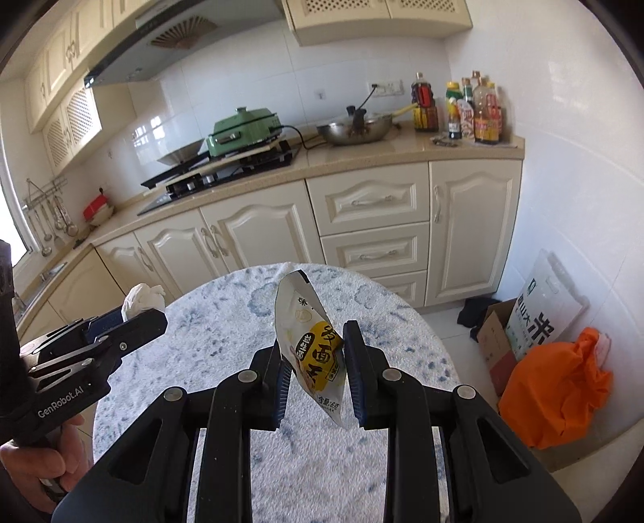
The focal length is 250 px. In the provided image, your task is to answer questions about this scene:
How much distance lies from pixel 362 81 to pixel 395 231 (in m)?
0.797

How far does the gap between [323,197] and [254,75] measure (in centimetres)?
83.0

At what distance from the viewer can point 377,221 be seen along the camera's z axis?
0.825 meters

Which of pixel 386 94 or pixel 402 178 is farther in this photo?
pixel 386 94

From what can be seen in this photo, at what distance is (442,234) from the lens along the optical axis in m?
0.837

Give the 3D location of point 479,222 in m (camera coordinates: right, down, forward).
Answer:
(0.627, -0.159, 0.795)

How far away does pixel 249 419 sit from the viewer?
6.6cm

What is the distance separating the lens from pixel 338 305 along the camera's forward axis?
0.360 metres

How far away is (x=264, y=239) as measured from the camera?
35.17 inches

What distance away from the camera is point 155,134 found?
112.9cm

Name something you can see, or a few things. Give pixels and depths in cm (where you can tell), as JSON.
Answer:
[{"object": "cardboard box", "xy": [497, 342], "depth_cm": 74.3}, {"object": "orange bag", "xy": [560, 382]}, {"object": "white rice sack", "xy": [543, 306]}, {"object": "paper ball", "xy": [143, 297], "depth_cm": 13.8}]

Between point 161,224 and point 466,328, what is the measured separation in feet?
4.666

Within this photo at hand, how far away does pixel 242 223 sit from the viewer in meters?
0.854

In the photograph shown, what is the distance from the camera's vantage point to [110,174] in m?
1.257

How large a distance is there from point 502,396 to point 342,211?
30.58 inches

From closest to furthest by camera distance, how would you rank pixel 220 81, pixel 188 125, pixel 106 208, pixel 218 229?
pixel 218 229
pixel 220 81
pixel 188 125
pixel 106 208

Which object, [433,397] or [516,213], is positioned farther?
[516,213]

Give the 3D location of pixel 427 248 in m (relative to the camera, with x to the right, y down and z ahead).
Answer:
(0.421, -0.060, 0.878)
